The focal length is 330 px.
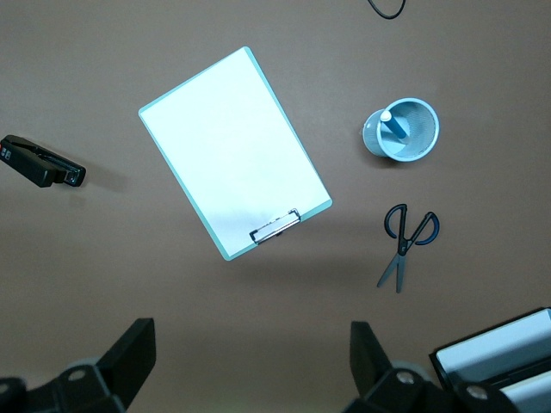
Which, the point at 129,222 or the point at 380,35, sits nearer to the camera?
the point at 380,35

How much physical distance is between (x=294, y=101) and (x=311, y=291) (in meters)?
0.34

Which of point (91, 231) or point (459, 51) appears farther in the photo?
point (91, 231)

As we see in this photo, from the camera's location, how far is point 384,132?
1.834 ft

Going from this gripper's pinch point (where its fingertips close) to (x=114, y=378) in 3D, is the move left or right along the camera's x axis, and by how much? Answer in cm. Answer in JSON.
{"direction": "left", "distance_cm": 4.5}

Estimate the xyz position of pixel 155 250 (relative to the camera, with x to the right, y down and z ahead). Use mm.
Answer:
(-226, 79, 614)

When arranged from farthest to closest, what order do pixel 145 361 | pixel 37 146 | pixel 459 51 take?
pixel 37 146
pixel 459 51
pixel 145 361

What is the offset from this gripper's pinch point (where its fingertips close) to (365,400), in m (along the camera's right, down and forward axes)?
(0.035, -0.007, -0.074)

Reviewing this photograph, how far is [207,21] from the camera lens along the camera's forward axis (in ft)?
1.82

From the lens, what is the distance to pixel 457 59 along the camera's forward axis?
1.810ft

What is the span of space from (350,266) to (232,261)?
0.22 metres

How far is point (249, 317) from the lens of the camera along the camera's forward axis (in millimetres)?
627

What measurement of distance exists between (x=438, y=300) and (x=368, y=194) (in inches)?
9.43

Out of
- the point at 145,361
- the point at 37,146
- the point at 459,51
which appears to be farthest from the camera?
the point at 37,146

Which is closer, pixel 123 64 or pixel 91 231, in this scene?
pixel 123 64

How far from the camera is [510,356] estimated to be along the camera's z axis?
23.71 inches

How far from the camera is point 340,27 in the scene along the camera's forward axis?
1.805 feet

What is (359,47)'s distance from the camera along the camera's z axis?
0.55 m

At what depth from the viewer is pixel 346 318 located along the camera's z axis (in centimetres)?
62.2

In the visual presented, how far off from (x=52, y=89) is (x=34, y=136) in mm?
90

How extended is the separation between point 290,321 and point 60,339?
45.0cm

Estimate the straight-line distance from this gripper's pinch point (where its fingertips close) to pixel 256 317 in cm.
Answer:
48.6

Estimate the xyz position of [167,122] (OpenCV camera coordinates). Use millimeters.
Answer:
(-192, -149, 579)

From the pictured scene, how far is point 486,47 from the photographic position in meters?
0.55

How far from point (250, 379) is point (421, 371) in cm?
32.8

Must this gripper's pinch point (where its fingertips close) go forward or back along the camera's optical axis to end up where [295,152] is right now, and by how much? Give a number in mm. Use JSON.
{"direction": "forward", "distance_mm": 415}

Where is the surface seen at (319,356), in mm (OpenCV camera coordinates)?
(81, 284, 634)
